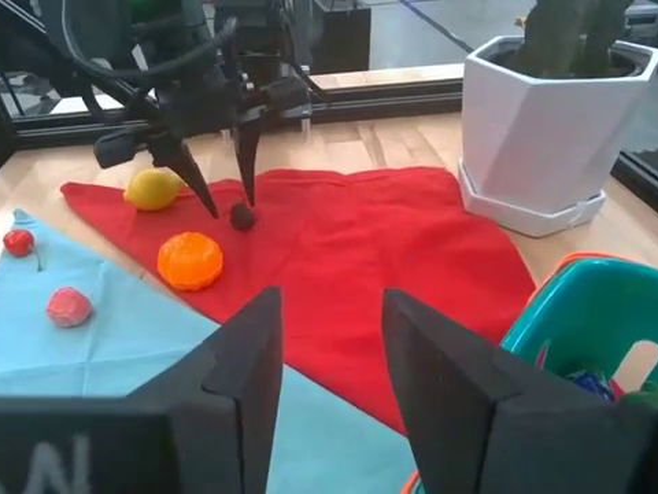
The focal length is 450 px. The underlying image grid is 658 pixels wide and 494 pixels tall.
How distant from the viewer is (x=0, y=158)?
55.0cm

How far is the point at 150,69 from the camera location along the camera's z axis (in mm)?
287

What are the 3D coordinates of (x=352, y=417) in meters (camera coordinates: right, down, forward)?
(0.014, 0.104, 0.275)

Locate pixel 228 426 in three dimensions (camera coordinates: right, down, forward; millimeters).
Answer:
(-13, 23, 56)

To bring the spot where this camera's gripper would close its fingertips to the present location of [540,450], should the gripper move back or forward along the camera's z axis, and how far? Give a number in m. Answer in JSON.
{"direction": "back", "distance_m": 0.058}

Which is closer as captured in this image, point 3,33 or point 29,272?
point 29,272

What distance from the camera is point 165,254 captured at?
35.8 cm

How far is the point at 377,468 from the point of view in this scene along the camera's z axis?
0.830ft

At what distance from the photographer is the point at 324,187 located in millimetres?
471

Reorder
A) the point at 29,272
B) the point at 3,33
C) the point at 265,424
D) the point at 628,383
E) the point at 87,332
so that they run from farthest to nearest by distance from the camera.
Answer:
1. the point at 3,33
2. the point at 29,272
3. the point at 87,332
4. the point at 628,383
5. the point at 265,424

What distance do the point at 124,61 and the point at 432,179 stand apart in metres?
0.320

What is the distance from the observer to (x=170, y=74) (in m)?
0.290

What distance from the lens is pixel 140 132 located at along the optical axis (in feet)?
1.148

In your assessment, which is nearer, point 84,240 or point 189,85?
point 189,85

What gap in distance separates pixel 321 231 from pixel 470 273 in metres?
0.135

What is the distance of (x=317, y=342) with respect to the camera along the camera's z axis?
321mm

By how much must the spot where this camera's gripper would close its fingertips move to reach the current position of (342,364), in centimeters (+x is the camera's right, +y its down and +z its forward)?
(0.8, 6.2, 19.7)

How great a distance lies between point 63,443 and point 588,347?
30.1 cm

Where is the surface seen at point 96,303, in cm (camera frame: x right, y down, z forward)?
(-18.9, 4.6, 34.6)

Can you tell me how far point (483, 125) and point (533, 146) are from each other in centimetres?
4.6

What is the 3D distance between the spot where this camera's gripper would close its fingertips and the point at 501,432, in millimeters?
55

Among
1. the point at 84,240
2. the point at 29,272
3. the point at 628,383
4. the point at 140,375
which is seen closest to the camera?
the point at 628,383

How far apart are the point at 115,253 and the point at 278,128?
0.292m

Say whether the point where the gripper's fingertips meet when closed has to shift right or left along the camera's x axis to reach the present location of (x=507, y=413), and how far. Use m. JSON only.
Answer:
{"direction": "right", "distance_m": 0.022}

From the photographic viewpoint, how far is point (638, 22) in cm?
339.2

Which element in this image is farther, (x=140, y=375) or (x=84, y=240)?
(x=84, y=240)

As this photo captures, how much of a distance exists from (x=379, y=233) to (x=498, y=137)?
0.126 metres
